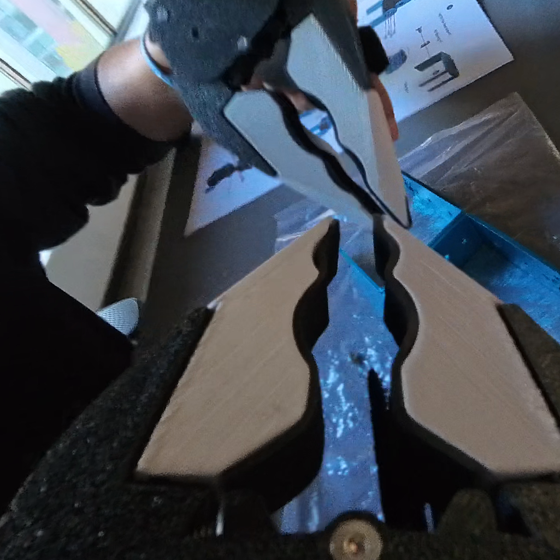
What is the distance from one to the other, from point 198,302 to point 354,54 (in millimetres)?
208

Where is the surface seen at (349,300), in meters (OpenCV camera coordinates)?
(0.041, 0.011, 0.242)

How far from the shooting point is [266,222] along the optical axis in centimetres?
33.2

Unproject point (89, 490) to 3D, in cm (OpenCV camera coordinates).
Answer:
(-2.5, 2.9, 6.8)

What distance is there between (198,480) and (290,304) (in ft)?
0.131

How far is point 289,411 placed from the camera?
0.074 m

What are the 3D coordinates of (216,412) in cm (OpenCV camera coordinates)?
(-0.9, 2.1, 7.6)

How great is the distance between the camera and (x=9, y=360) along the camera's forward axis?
0.335 meters

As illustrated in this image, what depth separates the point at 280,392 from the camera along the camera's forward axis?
7.7cm

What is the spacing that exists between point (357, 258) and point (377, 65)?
10.4 cm

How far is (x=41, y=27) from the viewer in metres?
3.012

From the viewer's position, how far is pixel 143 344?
35.0cm

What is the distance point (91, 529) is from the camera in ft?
0.209

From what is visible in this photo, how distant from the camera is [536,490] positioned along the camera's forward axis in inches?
2.22

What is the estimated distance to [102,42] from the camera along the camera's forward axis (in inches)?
137.63
